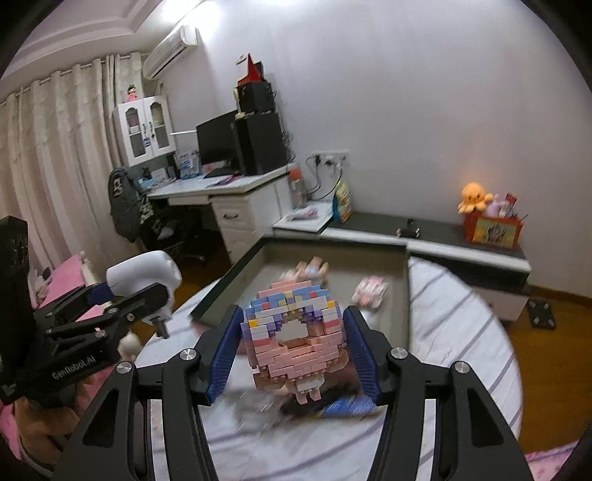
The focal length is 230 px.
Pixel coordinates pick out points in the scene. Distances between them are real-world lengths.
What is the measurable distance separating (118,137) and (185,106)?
77.1 centimetres

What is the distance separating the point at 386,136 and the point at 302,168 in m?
0.60

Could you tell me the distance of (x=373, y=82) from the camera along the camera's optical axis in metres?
0.94

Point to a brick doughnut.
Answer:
[292, 337]

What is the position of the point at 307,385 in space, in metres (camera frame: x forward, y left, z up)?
(0.103, -0.008, -0.067)

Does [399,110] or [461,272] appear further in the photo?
[399,110]

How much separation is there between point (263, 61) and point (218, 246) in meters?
1.71

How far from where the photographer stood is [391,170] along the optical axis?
1.17m

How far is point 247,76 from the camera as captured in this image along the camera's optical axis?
40.24 inches

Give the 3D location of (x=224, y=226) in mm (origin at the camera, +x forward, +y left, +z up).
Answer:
(1343, 411, 168)

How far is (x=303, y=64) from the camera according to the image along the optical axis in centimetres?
105.8

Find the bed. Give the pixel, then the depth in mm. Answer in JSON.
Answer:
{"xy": [463, 296], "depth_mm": 287}

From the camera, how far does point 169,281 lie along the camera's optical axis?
0.525 feet

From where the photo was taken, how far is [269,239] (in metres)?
0.46

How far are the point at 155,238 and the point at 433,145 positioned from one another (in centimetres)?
205.2

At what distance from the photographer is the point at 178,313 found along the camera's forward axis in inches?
14.69

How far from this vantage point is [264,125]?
47.28 inches

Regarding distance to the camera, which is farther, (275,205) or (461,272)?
(275,205)

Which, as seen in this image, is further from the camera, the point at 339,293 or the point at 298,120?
the point at 298,120
